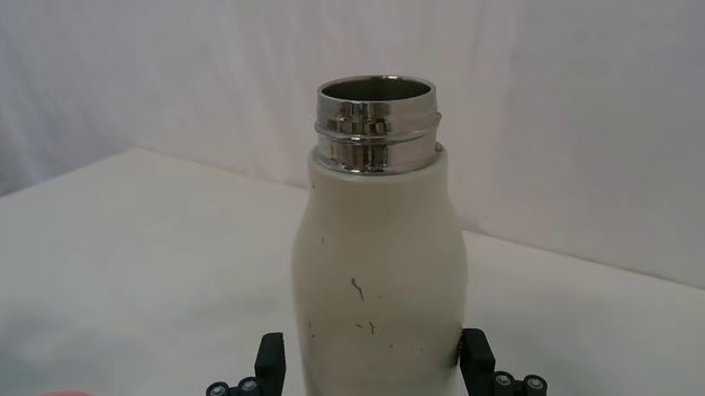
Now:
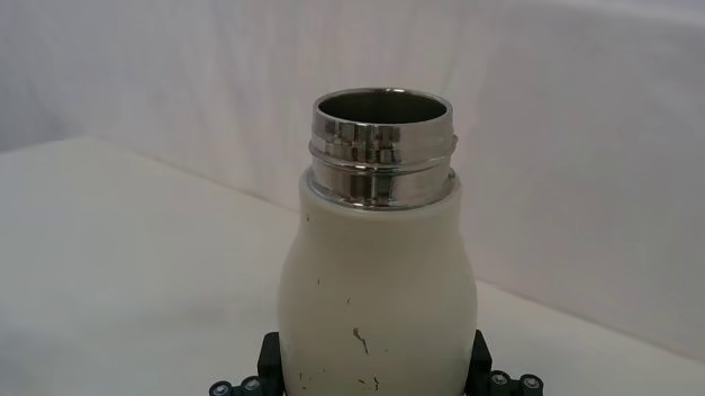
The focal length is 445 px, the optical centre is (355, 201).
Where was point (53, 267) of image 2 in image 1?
[116, 271]
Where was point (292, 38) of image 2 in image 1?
[314, 22]
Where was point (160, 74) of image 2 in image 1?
[194, 79]
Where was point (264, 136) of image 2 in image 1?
[299, 125]
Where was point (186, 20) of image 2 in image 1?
[211, 22]
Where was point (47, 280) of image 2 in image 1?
[112, 284]
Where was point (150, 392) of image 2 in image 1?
[210, 379]
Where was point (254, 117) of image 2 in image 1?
[287, 108]
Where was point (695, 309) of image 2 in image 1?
out of view
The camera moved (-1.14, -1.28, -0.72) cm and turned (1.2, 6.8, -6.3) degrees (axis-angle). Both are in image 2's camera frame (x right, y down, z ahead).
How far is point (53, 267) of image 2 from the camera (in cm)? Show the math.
Match in image 1: (116, 271)
Lens distortion: small
Without the rotation = (116, 271) rotated by (-1.2, -6.8, 6.3) degrees = (35, 254)
Shift in x = 35 − 53 = -18 px
Pixels from centre = 35 − 355 = -320 px
Depth = (focal length × move right − pixels from centre × move ahead) / shift = (445 × (-1.14) − (-320) × (-0.72)) / (-18) = (-507.3 − 230.4) / (-18) = -737.7 / (-18) = 41.0 cm
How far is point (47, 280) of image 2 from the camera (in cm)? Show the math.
Match in image 1: (112, 284)
Lens distortion: small
Without the rotation = (112, 284) rotated by (-1.2, -6.8, 6.3) degrees = (28, 268)
Shift in x = 28 − 47 = -19 px
Pixels from centre = 28 − 355 = -327 px
Depth = (focal length × move right − pixels from centre × move ahead) / shift = (445 × (-1.14) − (-327) × (-0.72)) / (-19) = (-507.3 − 235.44) / (-19) = -742.74 / (-19) = 39.1 cm
